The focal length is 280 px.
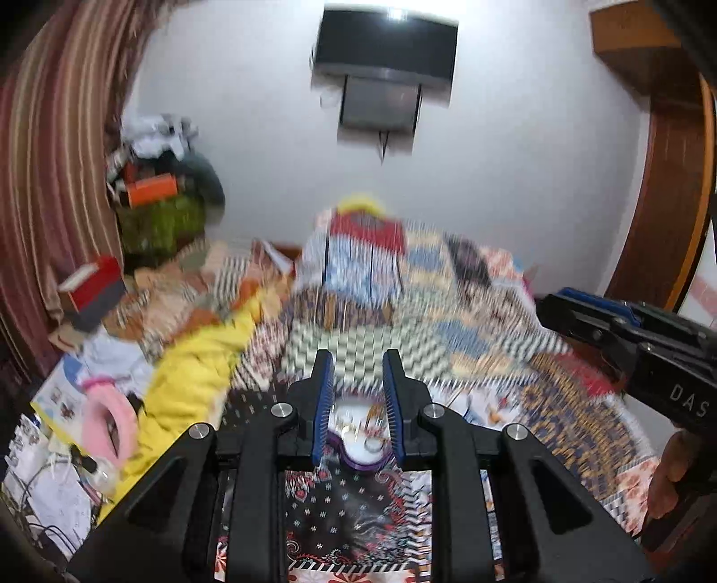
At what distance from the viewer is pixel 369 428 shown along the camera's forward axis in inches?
11.85

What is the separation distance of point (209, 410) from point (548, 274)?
7.085 feet

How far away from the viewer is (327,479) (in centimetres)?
25.1

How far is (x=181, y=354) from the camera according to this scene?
0.400m

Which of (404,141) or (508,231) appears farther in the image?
(508,231)

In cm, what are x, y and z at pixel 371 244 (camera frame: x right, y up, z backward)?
(3.4, 12.9, -79.9)

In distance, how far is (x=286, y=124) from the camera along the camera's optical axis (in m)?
1.310

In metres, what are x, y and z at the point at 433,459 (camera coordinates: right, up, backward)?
(0.021, -0.048, -0.065)

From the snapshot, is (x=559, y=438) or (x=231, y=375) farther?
(x=231, y=375)

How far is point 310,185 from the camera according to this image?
4.920 feet

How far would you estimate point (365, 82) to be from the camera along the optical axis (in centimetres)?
112.4

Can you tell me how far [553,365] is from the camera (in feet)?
1.311

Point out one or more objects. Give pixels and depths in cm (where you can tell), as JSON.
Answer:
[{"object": "yellow blanket", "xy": [197, 372], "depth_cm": 39.1}, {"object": "wall-mounted screen", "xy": [386, 45]}, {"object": "purple-rimmed tray", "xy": [359, 462], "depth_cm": 25.0}, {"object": "patchwork bedspread", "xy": [471, 323], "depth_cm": 56.0}]

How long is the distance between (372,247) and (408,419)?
734mm

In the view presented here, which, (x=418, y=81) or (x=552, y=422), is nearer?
(x=552, y=422)

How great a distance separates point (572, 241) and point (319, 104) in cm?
192.5

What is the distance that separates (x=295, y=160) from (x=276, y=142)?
0.529ft

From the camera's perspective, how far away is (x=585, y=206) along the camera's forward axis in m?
1.410
